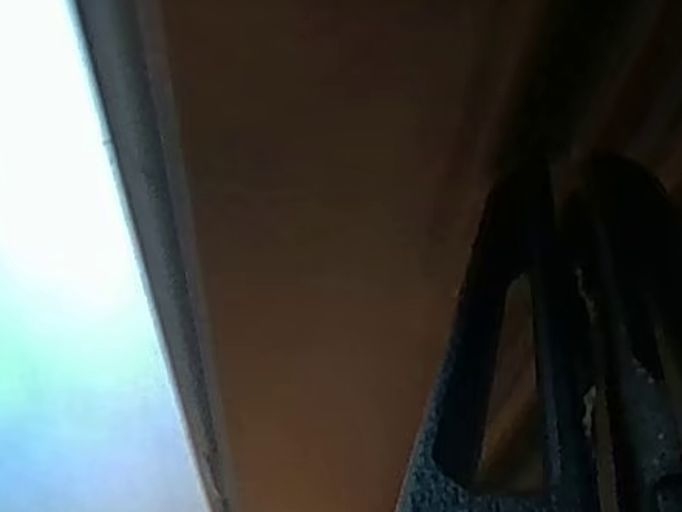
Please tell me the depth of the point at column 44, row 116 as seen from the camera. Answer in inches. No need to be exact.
Approximately 54 in.
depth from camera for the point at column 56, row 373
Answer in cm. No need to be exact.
About 125 cm from the camera.
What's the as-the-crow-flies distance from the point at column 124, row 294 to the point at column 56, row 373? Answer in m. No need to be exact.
Estimated: 0.12 m.
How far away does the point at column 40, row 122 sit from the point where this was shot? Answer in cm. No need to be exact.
Close to 137 cm.
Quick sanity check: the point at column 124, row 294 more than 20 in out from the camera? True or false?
True.
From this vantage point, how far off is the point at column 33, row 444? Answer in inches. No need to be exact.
The depth is 48 in.
